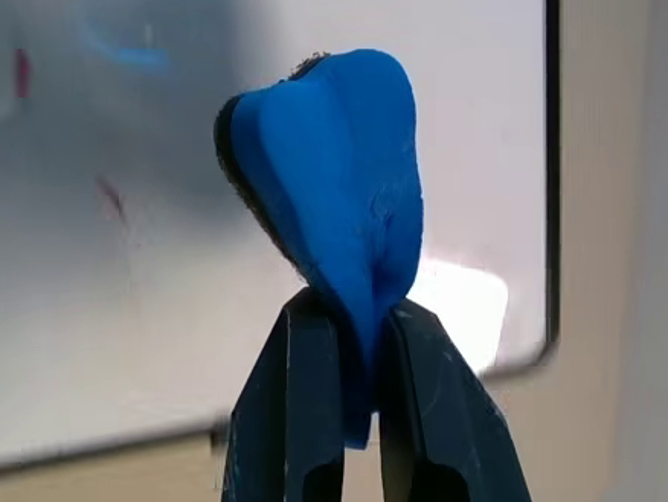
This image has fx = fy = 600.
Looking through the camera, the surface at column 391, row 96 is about 10.4 centimeters away.
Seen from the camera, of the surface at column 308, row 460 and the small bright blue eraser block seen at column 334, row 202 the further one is the small bright blue eraser block seen at column 334, row 202.
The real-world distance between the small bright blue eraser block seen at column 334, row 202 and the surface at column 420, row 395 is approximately 3.5 centimeters.
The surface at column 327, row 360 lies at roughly 9.5 centimeters from the camera.
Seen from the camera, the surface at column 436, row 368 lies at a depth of 9.5 centimeters.
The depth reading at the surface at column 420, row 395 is 9.0 centimeters.
